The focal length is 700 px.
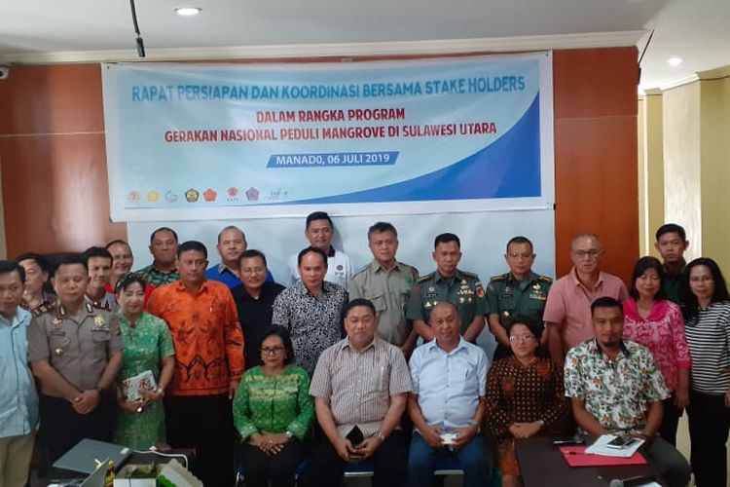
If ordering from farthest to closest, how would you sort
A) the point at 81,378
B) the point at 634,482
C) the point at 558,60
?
the point at 558,60
the point at 81,378
the point at 634,482

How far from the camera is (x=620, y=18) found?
14.9ft

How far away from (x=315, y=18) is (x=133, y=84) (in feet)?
5.10

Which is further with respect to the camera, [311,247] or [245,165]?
[245,165]

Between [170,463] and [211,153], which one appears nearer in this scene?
[170,463]

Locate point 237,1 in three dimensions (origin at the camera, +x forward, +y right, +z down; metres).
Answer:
(3.93, -0.72, -1.37)

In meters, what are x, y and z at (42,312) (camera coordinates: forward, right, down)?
(3.43, -1.59, 0.34)

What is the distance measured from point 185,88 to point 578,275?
302cm

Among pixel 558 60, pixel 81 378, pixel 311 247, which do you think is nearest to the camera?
pixel 81 378

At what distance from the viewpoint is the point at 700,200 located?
24.7 feet

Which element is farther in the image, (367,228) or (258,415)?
(367,228)

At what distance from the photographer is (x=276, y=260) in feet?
16.7

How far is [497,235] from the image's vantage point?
5.02m

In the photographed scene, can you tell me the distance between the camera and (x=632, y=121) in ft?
16.4

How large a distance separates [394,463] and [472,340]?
3.07 feet

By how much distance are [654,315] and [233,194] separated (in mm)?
2939

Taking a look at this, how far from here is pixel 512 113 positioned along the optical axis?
4.99 metres

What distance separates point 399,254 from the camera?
505 cm

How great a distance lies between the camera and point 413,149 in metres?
5.03

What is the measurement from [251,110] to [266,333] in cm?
197

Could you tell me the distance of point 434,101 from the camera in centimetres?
501

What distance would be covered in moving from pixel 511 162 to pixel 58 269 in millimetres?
3093

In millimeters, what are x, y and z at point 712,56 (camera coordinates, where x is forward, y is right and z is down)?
(6266, 3134, -1679)
